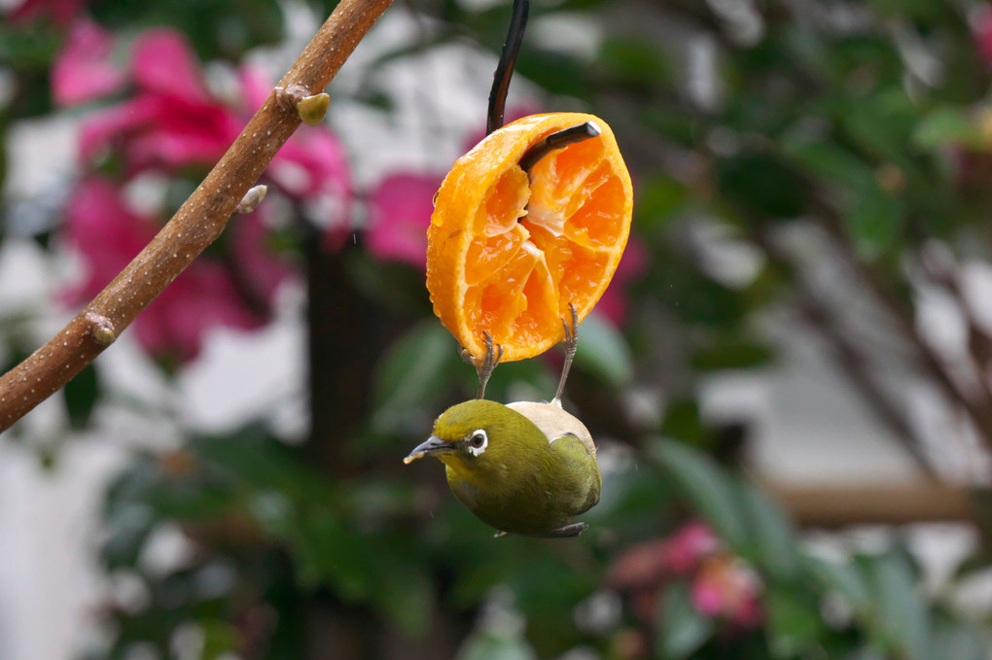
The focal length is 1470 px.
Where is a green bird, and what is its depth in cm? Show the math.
Position in the image: (518, 459)
Edge pixels: (453, 405), (586, 524)
Size in the image = √((586 − 453)² + (524 − 405)²) = 178 px
Actual size ≈ 4.0 cm
Depth = focal length × actual size ÷ size in the image = 1470 × 4.0 ÷ 178 = 33.0 cm
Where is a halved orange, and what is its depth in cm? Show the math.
Position in the image: (527, 236)
Edge pixels: (465, 347), (594, 117)
Size in the image = √((594 − 465)² + (347 − 117)²) = 264 px
Actual size ≈ 6.6 cm
Depth = focal length × actual size ÷ size in the image = 1470 × 6.6 ÷ 264 = 36.8 cm
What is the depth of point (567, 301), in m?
0.380
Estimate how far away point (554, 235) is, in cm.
37.7
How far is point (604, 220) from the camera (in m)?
0.381
